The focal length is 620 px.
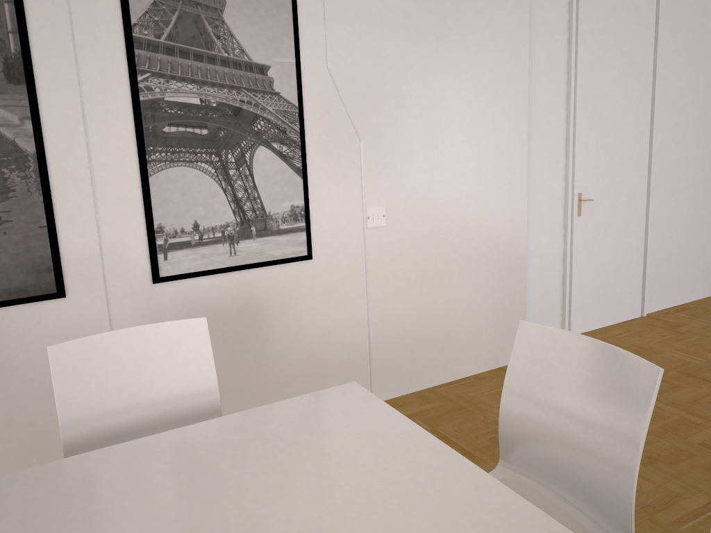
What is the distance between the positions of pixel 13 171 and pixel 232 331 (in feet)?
3.84

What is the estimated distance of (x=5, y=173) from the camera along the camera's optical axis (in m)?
2.40

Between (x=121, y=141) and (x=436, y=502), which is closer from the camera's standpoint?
(x=436, y=502)

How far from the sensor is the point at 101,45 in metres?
2.51

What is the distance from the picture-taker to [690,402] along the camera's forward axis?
3.29 meters

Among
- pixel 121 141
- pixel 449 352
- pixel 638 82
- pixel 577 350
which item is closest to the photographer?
pixel 577 350

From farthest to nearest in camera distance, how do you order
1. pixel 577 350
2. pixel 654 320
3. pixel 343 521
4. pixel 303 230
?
pixel 654 320
pixel 303 230
pixel 577 350
pixel 343 521

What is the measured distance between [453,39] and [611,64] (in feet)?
4.73

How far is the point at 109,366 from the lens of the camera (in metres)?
1.89

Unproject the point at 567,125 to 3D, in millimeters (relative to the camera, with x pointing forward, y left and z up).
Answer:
(4054, -1397, 846)

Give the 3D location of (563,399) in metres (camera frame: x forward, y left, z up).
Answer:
(1.71, -0.58, -0.41)

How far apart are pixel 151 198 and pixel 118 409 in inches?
42.8

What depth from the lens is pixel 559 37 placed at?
3915 millimetres

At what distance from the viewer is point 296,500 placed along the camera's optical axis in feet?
4.45

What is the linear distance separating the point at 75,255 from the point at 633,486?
87.5 inches

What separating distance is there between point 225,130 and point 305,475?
5.86 ft

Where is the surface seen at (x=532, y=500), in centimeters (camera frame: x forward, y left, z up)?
(176, -50, -71)

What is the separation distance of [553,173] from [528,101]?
0.52 metres

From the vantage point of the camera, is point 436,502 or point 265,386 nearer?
point 436,502

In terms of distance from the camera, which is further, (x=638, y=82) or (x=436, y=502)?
(x=638, y=82)

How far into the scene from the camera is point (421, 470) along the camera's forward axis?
4.76 feet

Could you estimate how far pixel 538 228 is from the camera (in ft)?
13.4

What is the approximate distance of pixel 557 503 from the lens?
173cm
